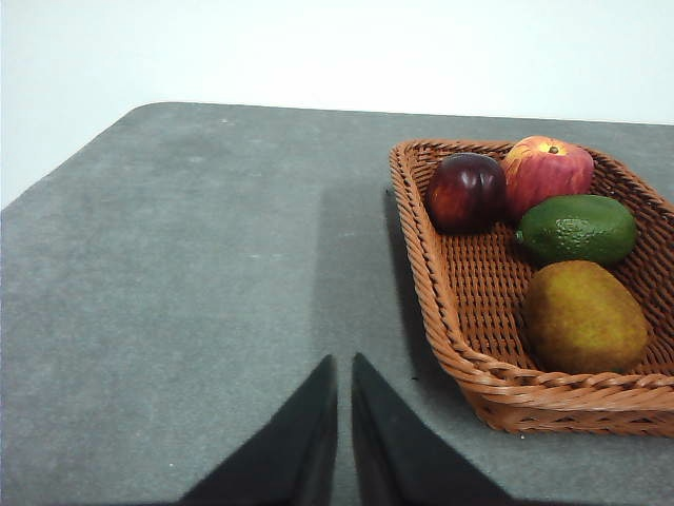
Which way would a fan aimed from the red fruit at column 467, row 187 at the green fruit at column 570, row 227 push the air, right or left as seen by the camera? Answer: right
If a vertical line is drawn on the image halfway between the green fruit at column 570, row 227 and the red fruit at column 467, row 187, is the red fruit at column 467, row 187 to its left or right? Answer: left
